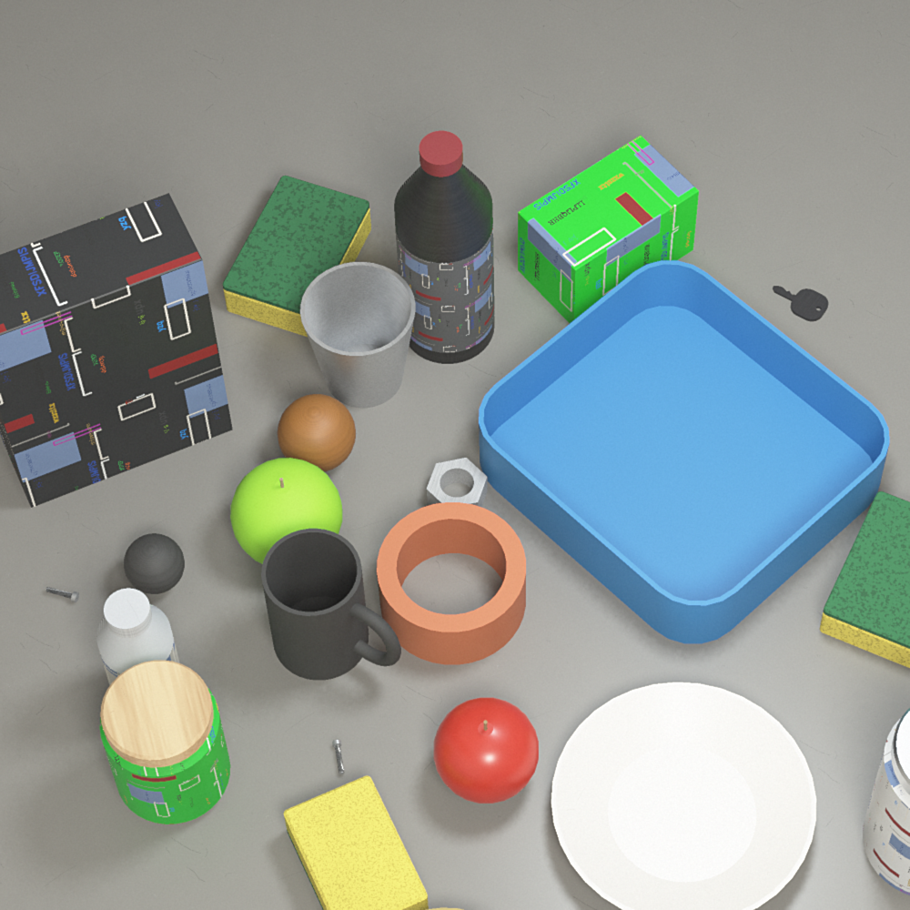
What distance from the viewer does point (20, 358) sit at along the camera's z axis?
169.1 cm

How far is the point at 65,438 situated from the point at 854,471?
1.856 feet

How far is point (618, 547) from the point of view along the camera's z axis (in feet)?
5.92

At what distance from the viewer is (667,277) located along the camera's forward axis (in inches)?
74.22

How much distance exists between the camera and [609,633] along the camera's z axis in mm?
1772

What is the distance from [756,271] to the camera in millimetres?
1935

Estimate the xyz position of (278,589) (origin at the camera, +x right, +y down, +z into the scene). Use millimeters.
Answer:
(-121, 92, 1748)

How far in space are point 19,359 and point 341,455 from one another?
0.827 ft

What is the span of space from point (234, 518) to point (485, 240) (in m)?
0.26

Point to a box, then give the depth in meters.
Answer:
[106, 350], 1.726 meters

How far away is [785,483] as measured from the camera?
183.1 centimetres

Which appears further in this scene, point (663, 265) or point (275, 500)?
point (663, 265)

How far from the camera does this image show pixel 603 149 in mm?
2002

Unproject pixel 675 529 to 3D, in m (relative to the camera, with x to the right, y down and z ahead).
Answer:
(0.157, 0.053, 1.813)

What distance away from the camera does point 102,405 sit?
177.4 centimetres

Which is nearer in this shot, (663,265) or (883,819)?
(883,819)

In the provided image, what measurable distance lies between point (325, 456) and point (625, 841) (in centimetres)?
35.1

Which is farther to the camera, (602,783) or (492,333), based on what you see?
(492,333)
